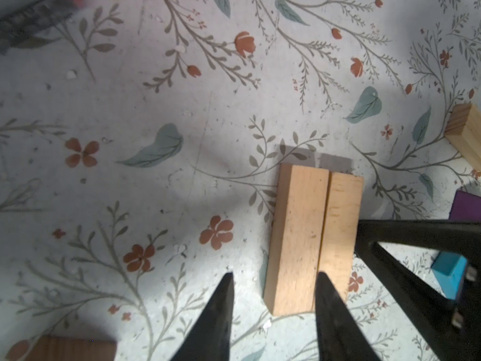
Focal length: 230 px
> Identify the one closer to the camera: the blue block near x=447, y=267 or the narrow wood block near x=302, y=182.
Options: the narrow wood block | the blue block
the narrow wood block
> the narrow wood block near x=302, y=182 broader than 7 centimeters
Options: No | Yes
No
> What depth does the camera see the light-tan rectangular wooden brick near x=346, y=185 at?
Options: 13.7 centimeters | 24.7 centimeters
13.7 centimeters
